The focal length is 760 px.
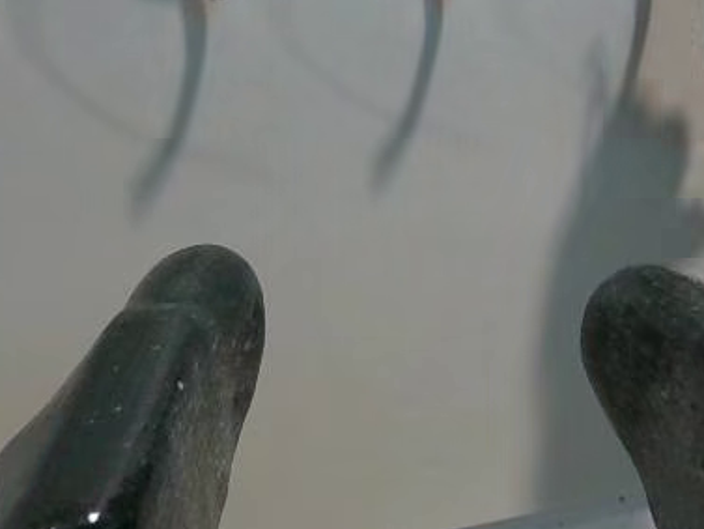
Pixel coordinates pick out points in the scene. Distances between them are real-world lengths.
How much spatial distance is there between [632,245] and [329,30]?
4.37 inches

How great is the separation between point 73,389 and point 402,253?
14.8 centimetres

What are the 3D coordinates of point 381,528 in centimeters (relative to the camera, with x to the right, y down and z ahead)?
(0.9, 8.0, 23.5)

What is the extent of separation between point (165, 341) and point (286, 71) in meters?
0.131

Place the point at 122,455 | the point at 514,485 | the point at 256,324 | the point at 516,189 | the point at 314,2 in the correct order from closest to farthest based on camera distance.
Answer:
the point at 122,455 < the point at 256,324 < the point at 314,2 < the point at 516,189 < the point at 514,485

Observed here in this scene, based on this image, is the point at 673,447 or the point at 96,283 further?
the point at 96,283

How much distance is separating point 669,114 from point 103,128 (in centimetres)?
15.9

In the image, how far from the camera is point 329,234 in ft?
0.675

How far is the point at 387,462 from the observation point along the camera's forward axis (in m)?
0.229

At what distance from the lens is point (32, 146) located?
18.4 cm

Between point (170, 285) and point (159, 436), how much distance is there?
2.8 centimetres

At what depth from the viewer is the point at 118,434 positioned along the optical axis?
6.4cm

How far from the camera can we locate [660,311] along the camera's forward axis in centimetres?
8.6

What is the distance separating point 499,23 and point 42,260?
0.442 feet

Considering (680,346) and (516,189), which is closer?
(680,346)

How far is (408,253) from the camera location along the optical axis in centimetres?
21.2

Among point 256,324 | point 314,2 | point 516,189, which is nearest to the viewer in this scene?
point 256,324

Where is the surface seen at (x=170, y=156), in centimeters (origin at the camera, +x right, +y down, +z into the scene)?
(-4.6, -2.8, 19.2)

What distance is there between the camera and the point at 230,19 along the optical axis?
186mm

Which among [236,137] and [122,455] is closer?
[122,455]

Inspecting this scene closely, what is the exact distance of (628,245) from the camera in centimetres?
22.7

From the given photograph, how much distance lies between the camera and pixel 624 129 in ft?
0.711

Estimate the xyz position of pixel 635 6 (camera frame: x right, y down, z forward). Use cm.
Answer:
(8.0, -7.3, 20.8)
